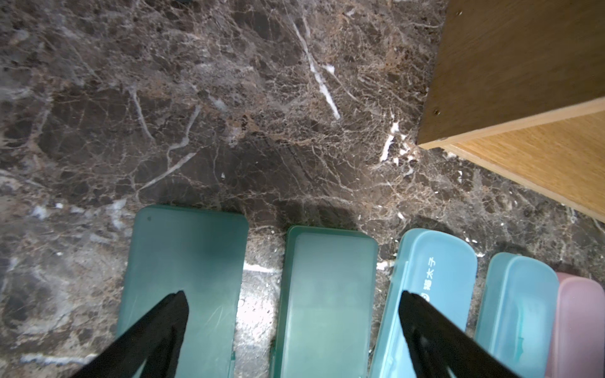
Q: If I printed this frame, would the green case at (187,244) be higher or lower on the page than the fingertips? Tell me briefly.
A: The green case at (187,244) is higher in the frame.
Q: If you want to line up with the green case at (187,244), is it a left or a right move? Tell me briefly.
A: Left, that's it.
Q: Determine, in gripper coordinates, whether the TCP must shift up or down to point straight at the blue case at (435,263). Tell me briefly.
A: Shift down.
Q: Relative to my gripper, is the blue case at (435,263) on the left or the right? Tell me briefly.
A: Should be right.
